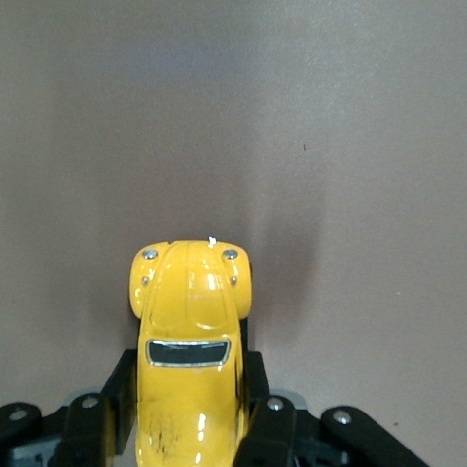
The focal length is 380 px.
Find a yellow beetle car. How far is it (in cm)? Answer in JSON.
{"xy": [190, 292], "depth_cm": 13.3}
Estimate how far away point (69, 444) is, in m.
0.092
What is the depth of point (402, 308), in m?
0.161
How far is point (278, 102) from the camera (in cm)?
15.6
